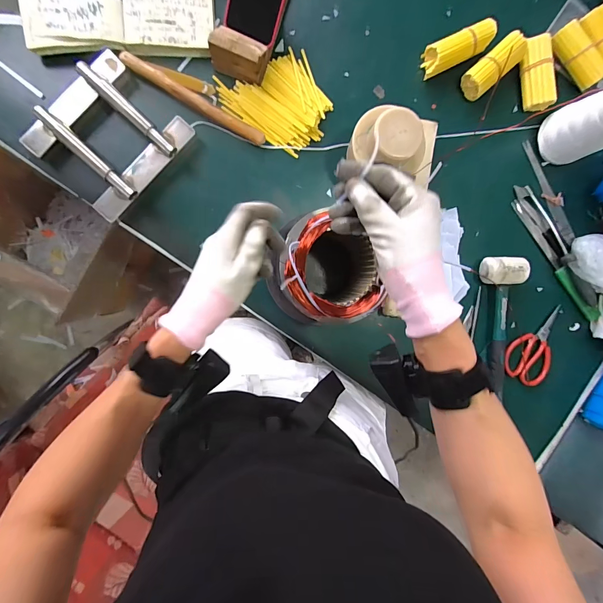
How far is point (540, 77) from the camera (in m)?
0.569
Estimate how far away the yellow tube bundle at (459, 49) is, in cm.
57.5
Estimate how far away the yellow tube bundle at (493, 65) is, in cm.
58.2
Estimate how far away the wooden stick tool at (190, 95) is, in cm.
53.9
